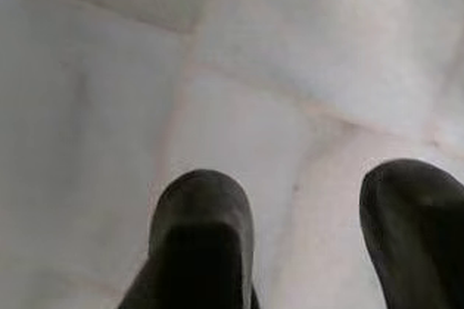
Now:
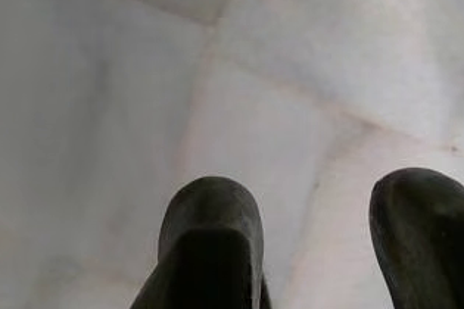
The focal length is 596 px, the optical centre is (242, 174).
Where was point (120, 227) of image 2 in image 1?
[106, 238]
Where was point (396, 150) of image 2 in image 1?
[377, 148]
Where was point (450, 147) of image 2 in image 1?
[430, 142]
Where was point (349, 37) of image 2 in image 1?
[324, 38]
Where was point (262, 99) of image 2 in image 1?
[241, 104]
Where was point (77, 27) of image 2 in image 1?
[54, 42]
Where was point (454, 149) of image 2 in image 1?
[435, 143]
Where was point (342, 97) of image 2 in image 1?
[320, 98]
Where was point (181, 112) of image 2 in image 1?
[162, 121]
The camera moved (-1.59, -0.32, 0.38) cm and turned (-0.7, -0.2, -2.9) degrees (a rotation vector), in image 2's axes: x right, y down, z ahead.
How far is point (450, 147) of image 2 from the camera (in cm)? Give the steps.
Same point in image 1: (430, 142)
Lens distortion: small
Corrected for the turn = (430, 142) rotated by (0.7, 0.2, 2.9) degrees = (434, 144)
Shift in x = 434 - 450 = -16 px
Pixels from centre = 434 - 242 = 192 px
Depth = (focal length * move right - pixels from centre * move ahead) / shift = (596 * (-1.59) - 192 * 0.38) / (-16) = (-947.64 - 72.96) / (-16) = -1020.6 / (-16) = 63.8 cm
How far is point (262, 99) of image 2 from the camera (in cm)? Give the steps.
Same point in image 1: (241, 104)
Lens distortion: small
Corrected for the turn = (241, 104) rotated by (0.7, 0.2, 2.9) degrees = (247, 97)
Shift in x = 247 - 262 = -15 px
Pixels from centre = 247 - 242 = 5 px
Depth = (focal length * move right - pixels from centre * move ahead) / shift = (596 * (-1.59) - 5 * 0.38) / (-15) = (-947.64 - 1.9) / (-15) = -949.54 / (-15) = 63.3 cm
